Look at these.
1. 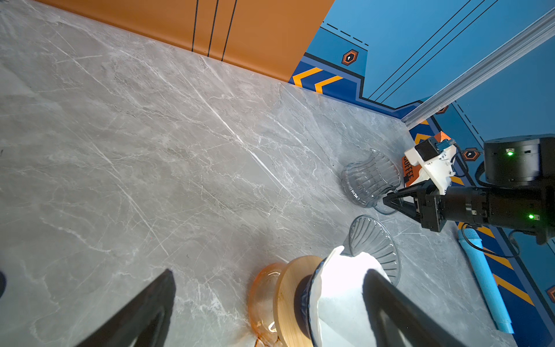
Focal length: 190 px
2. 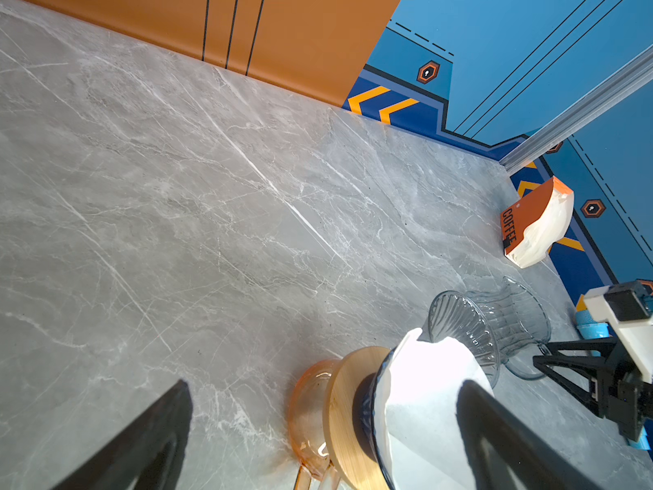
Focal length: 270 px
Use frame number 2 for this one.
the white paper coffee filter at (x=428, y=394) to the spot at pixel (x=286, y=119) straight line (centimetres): 42.7
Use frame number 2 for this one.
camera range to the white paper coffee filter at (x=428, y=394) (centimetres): 21.4
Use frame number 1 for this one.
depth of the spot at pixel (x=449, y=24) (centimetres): 51.7
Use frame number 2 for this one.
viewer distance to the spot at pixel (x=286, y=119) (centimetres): 46.9
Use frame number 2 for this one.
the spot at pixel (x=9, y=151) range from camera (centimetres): 27.0
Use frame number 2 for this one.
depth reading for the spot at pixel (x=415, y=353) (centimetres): 17.7
